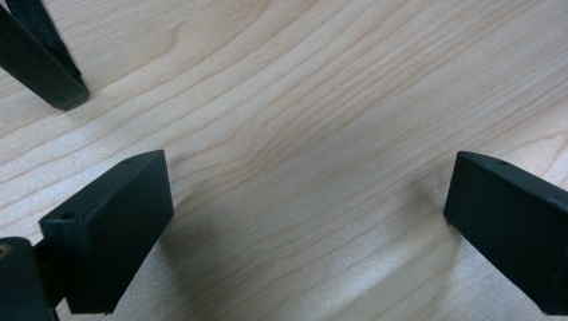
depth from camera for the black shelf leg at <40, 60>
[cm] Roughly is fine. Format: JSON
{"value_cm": 11}
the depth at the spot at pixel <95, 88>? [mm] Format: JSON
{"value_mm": 139}
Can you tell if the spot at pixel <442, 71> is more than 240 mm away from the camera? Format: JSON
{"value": false}
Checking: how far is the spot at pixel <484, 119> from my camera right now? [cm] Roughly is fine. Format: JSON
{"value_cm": 13}
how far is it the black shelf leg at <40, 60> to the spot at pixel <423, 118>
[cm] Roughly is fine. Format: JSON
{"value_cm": 16}
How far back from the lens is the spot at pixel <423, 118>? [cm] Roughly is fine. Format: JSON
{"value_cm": 13}
